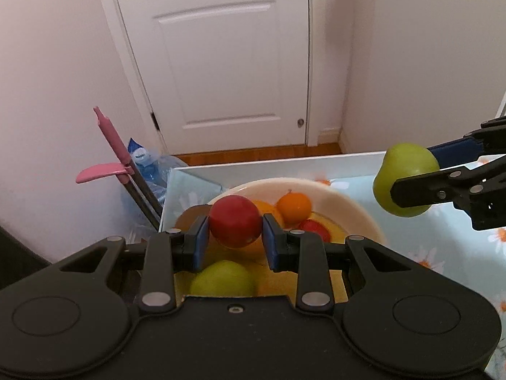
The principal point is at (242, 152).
how far is the green apple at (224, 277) from the camera along each axis (x right, y down, z forward)? give three numbers in centimetres. (-0.9, 8.9, 19.1)
